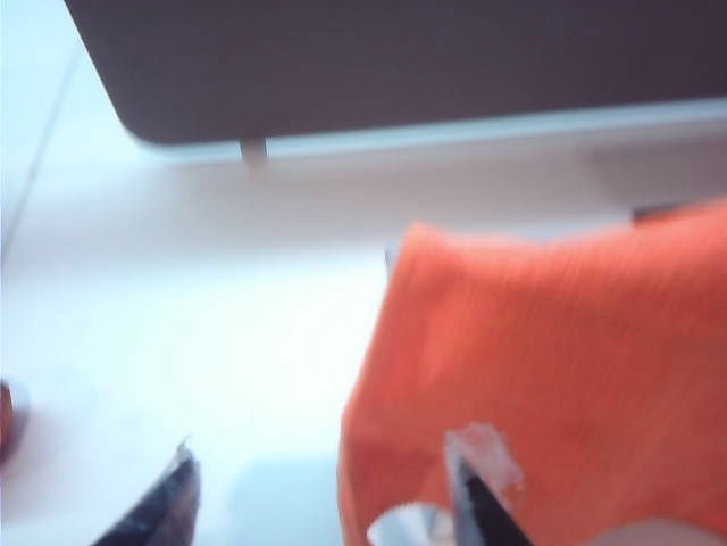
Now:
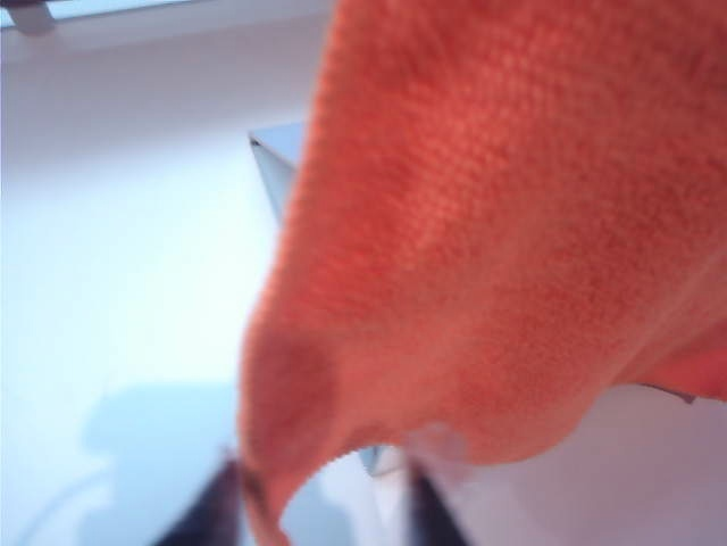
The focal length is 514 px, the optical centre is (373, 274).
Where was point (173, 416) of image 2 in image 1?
[290, 460]
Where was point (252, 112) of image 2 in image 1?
[393, 235]
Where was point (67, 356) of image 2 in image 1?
[230, 398]
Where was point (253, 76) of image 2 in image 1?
[400, 208]
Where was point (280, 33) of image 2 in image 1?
[427, 176]
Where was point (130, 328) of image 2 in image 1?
[274, 386]
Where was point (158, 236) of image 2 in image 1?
[307, 321]
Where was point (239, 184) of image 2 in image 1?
[372, 290]
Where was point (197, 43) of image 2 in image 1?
[363, 180]
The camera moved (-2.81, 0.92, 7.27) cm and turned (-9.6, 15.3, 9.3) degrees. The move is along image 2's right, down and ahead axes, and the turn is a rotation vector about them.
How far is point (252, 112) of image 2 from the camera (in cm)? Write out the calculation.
In image 1: (393, 235)
Lens distortion: small
Without the rotation = (393, 235) rotated by (9.6, -15.3, -9.3) degrees = (238, 153)
Parallax in y = 153 - 112 = 41 px
Pixels from centre = 153 - 274 = -121 px
Depth = (focal length * move down - pixels from centre * move ahead) / parallax = (514 * 0.92 - (-121) * 7.27) / 41 = (472.88 - (-879.67)) / 41 = 1352.55 / 41 = 33.0 cm
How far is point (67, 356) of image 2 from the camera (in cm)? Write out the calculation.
In image 1: (230, 398)
Lens distortion: small
Without the rotation = (230, 398) rotated by (9.6, -15.3, -9.3) degrees = (92, 353)
Parallax in x = 92 - 67 = 25 px
Pixels from centre = 92 - 373 = -281 px
Depth = (focal length * move right - pixels from centre * move ahead) / parallax = (514 * (-2.81) - (-281) * 7.27) / 25 = (-1444.34 - (-2042.87)) / 25 = 598.53 / 25 = 23.9 cm
